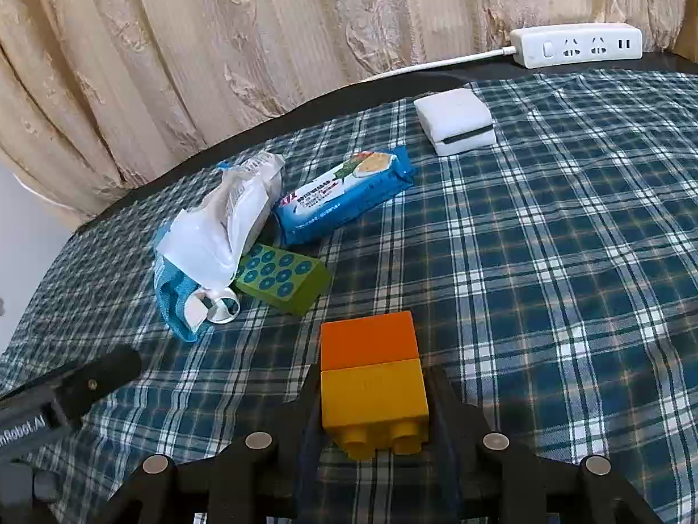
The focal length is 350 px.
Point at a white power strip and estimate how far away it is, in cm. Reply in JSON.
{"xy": [561, 43], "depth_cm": 28.7}
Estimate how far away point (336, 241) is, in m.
0.21
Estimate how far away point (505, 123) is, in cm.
24.1
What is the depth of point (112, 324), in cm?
24.9
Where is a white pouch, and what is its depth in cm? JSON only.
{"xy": [205, 243], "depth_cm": 18.3}
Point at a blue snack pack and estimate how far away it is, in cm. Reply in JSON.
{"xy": [372, 176], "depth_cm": 20.4}
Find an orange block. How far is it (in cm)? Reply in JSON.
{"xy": [385, 338], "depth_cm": 11.3}
